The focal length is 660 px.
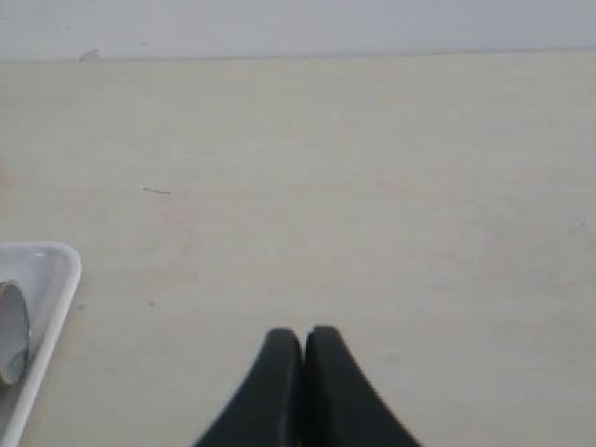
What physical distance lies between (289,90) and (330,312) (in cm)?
29.0

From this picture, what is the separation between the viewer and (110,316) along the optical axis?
1.255ft

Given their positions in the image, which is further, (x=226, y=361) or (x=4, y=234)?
(x=4, y=234)

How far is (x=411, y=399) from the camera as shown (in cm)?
32.9

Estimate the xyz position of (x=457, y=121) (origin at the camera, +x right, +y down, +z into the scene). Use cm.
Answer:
(13.4, -8.6, 55.3)

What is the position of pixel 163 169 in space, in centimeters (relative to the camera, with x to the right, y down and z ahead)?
(-10.3, -4.1, 50.6)

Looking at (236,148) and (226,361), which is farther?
(236,148)

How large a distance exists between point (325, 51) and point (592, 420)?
0.454m

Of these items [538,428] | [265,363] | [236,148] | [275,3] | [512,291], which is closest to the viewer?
[265,363]

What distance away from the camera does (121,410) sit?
13.02 inches

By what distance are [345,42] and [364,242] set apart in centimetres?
30.2

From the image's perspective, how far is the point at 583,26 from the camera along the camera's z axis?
648 millimetres

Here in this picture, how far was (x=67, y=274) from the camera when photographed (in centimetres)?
40.3

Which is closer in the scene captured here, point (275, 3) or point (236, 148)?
point (236, 148)

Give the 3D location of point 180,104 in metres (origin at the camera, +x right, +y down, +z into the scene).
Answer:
(-0.106, -0.108, 0.596)

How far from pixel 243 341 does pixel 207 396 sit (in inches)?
1.52

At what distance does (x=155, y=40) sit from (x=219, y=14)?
7.2cm

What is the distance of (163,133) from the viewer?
1.811 feet

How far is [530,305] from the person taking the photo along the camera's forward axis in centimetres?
37.8

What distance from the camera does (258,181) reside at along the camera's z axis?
1.602ft

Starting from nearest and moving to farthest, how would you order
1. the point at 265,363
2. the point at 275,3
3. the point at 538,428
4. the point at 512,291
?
the point at 265,363, the point at 538,428, the point at 512,291, the point at 275,3

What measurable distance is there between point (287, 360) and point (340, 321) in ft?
0.900

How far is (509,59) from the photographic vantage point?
65.0 cm
